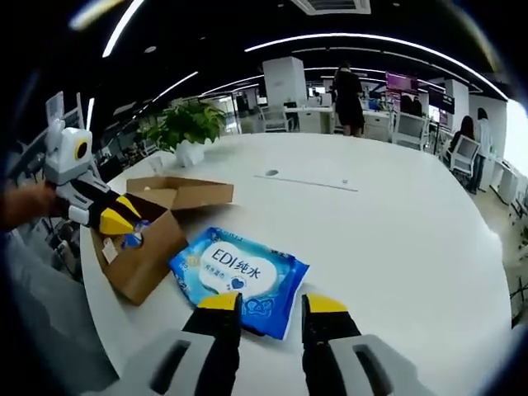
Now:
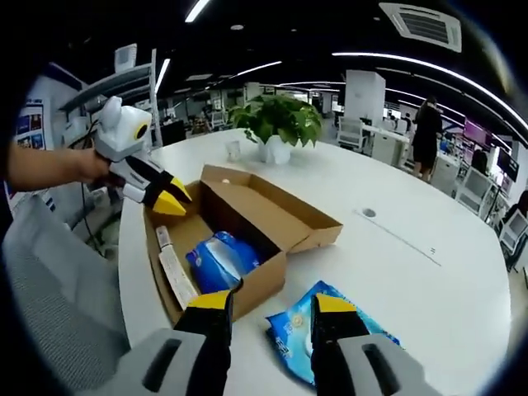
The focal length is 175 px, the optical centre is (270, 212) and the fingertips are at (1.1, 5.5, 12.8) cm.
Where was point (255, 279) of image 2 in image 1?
[150, 235]
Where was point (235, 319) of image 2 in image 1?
[157, 279]
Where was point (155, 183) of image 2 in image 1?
[99, 202]
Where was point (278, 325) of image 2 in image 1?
[174, 265]
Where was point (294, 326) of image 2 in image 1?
[190, 265]
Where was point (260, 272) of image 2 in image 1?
[153, 228]
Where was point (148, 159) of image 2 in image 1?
[94, 180]
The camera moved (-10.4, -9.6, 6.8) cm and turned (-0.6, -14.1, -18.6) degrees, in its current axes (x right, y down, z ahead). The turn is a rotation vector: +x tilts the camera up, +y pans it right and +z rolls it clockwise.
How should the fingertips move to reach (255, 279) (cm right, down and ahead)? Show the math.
Same point in image 1: (150, 235)
Lens distortion: too large to triangulate
Depth ≈ 18.9 cm
Right of the camera ≈ -1.8 cm
Down from the camera ≈ 7.6 cm
Offset = (right, down, depth) - fingertips = (-1.8, 7.6, 18.9) - (1.1, 5.5, 12.8) = (-2.9, 2.1, 6.1) cm
If I closed now, would that point be between the fingertips? no
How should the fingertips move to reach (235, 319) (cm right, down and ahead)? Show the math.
Same point in image 1: (157, 279)
Lens distortion: too large to triangulate
Depth ≈ 20.9 cm
Right of the camera ≈ -4.9 cm
Down from the camera ≈ 15.1 cm
Offset = (right, down, depth) - fingertips = (-4.9, 15.1, 20.9) - (1.1, 5.5, 12.8) = (-6.0, 9.6, 8.1) cm
If I closed now, would that point be between the fingertips? no
